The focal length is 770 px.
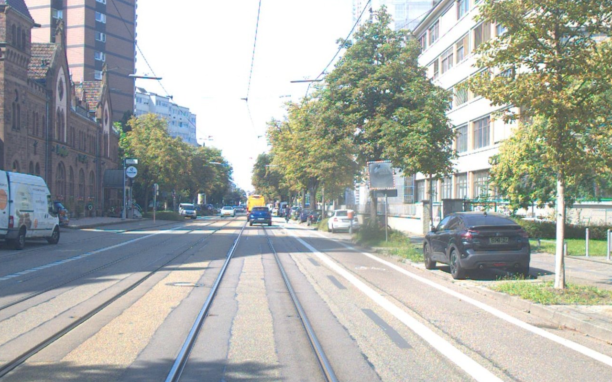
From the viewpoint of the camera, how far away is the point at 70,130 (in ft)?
197

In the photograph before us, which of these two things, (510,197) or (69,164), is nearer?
(510,197)

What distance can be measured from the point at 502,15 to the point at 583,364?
736cm

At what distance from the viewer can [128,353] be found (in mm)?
8067

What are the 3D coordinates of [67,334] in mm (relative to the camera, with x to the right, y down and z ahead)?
(-2873, 1655, 9181)

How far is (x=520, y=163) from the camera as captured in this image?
3411 centimetres

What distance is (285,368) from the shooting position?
24.4 ft

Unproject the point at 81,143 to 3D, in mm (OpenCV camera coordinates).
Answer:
(-18756, -3792, 63907)

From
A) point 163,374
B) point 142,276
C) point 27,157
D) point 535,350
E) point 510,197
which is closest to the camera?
point 163,374

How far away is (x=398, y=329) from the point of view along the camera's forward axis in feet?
32.9

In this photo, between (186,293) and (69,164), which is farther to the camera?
(69,164)

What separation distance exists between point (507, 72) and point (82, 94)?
57.2m

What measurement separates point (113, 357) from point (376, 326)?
3.87m

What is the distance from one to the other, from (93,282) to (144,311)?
15.4 ft

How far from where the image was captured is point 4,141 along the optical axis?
4373 centimetres

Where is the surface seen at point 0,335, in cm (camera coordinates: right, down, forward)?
(-367, 165, 912)

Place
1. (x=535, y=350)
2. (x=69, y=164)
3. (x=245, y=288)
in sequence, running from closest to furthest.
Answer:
(x=535, y=350)
(x=245, y=288)
(x=69, y=164)

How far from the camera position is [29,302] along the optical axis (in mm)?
12056

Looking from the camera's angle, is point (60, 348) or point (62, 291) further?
point (62, 291)

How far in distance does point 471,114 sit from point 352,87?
103 feet

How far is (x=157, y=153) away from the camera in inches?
3114

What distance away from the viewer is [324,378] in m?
7.17

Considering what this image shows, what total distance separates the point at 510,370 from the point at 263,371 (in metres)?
2.52
